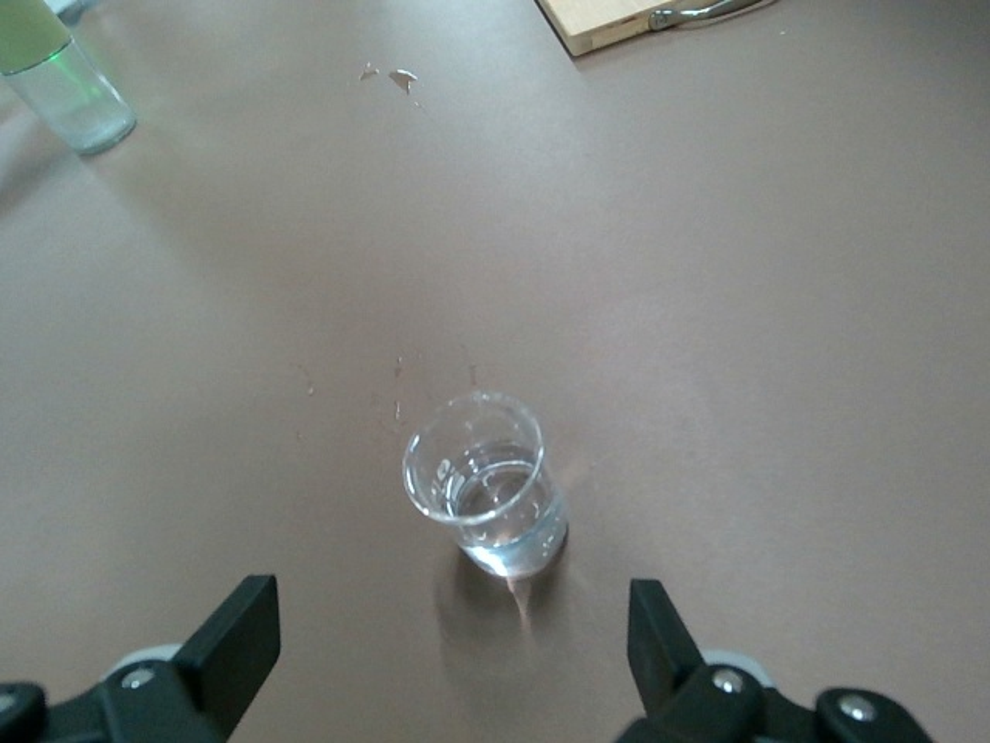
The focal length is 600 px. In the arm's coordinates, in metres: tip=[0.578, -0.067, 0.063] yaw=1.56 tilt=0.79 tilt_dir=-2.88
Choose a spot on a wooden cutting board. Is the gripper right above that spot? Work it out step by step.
Wooden cutting board: at (590, 23)
Spot straight below the gripper: (515, 643)
Offset right in the image ~ 0.075 m
Offset up in the image ~ 0.425 m
Image right, in the arm's axes = (cos(yaw), sin(yaw)) = (cos(1.56), sin(1.56)) = (0.011, 1.000)
Image up, in the arm's axes = (-sin(yaw), cos(yaw)) = (-1.000, 0.011)
Move = offset right * image right + offset up * image up = 0.075 * (0.011, 1.000) + 0.425 * (-1.000, 0.011) = (-0.424, 0.080) m
Goal = tip + move = (0.578, -0.067) + (-0.424, 0.080) = (0.154, 0.013) m
Distance to move = sqrt((-0.424)**2 + 0.080**2) = 0.431 m
Lined up (within 0.02 m)? 0.431 >= 0.02, so no
